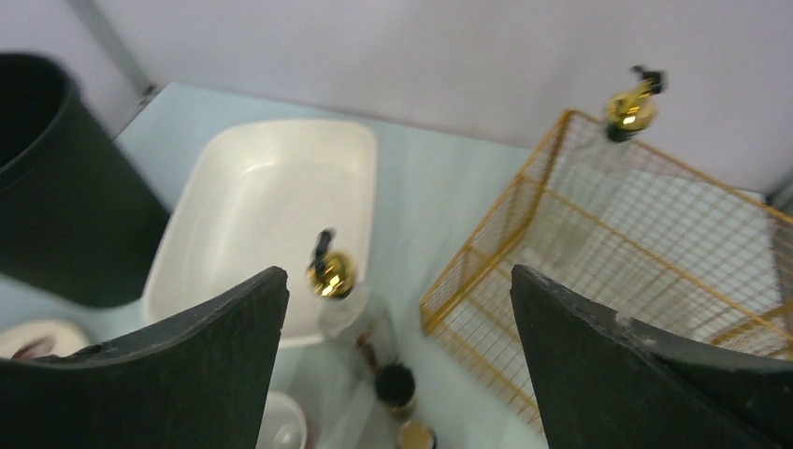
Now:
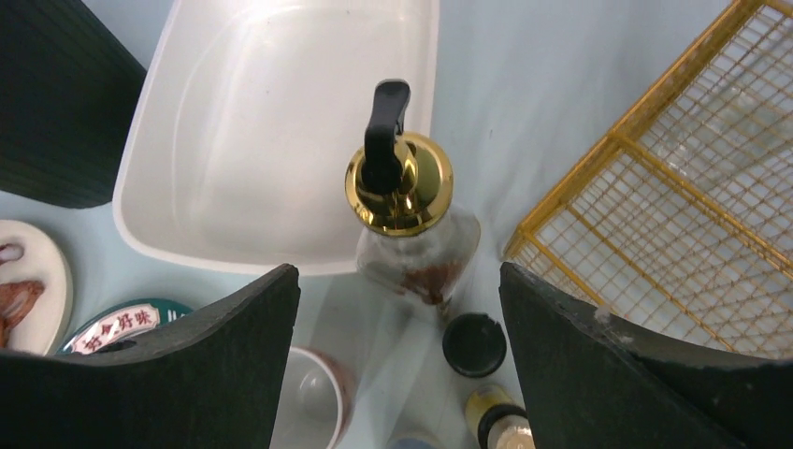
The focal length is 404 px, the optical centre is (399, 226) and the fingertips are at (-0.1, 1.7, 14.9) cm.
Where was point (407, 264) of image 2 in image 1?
[341, 318]
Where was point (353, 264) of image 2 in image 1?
[319, 336]
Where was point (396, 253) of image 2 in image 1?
[334, 311]
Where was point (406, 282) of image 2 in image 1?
[343, 331]
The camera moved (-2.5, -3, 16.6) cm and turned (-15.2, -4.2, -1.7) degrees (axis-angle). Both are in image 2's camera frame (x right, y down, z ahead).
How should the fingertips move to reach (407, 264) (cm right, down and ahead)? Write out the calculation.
In image 1: (341, 318)
Lens distortion: small
With the camera's turn undone = (341, 318) rotated by (15.2, 4.2, 1.7) degrees = (371, 208)
Parallax in y = 208 - 264 = -56 px
Pixels from centre = 208 - 226 = -18 px
Depth = (focal length * move down - pixels from centre * move ahead) / parallax = (404 * (-3) - (-18) * 16.6) / (-56) = (-1212 - (-298.8)) / (-56) = -913.2 / (-56) = 16.3 cm
Right of the camera = (x - centre x) * depth / focal length = (407 - 399) * 16.3 / 404 = 0.3 cm
Down from the camera = (y - centre y) * depth / focal length = (264 - 226) * 16.3 / 404 = 1.5 cm
Offset = (right, down, depth) - fingertips = (0.3, 1.5, 16.3) - (-0.1, 1.7, 14.9) = (0.4, -0.2, 1.4) cm
Between the fingers? maybe
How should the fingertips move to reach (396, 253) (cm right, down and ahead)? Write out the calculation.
In image 1: (334, 311)
Lens distortion: small
With the camera's turn undone = (334, 311) rotated by (15.2, 4.2, 1.7) degrees = (364, 201)
Parallax in y = 201 - 253 = -52 px
Pixels from centre = 201 - 226 = -25 px
Depth = (focal length * move down - pixels from centre * move ahead) / parallax = (404 * (-3) - (-25) * 16.6) / (-52) = (-1212 - (-415)) / (-52) = -797 / (-52) = 15.3 cm
Right of the camera = (x - centre x) * depth / focal length = (396 - 399) * 15.3 / 404 = -0.1 cm
Down from the camera = (y - centre y) * depth / focal length = (253 - 226) * 15.3 / 404 = 1.0 cm
Offset = (right, down, depth) - fingertips = (-0.1, 1.0, 15.3) - (-0.1, 1.7, 14.9) = (0.0, -0.7, 0.4) cm
Between the fingers? maybe
